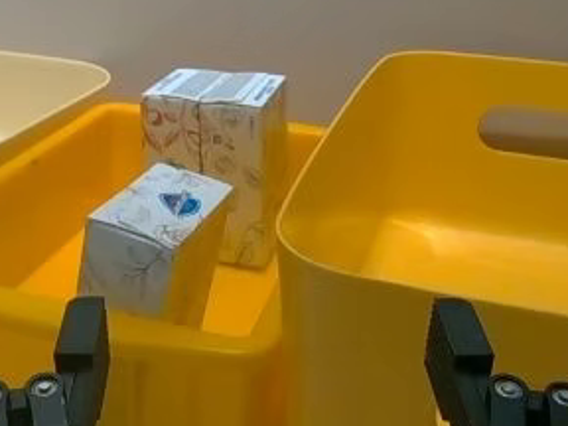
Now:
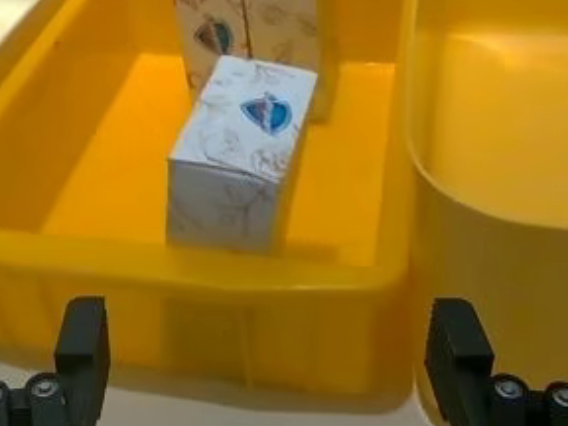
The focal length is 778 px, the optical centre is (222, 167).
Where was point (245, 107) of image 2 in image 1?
[163, 196]
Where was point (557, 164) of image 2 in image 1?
hidden
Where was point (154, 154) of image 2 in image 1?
hidden
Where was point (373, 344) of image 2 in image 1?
out of view
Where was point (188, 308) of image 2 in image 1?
hidden
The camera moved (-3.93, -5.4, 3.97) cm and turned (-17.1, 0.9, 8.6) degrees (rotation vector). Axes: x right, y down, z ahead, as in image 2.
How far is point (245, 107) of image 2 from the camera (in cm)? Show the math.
Match in image 1: (163, 196)
Lens distortion: small
Without the rotation = (163, 196) rotated by (17.1, -0.9, -8.6) degrees = (136, -30)
Disparity in y = -30 − 107 = -137 px
Pixels from centre = -30 − 167 = -197 px
Depth = (focal length × move down − pixels from centre × move ahead) / disparity = (778 × (-5.4) − (-197) × 3.97) / (-137) = (-4201.2 − (-782.09)) / (-137) = -3419.11 / (-137) = 25.0 cm
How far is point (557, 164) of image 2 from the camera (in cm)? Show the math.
Match in image 1: hidden, so can't triangulate
Estimated depth ≈ 37.6 cm
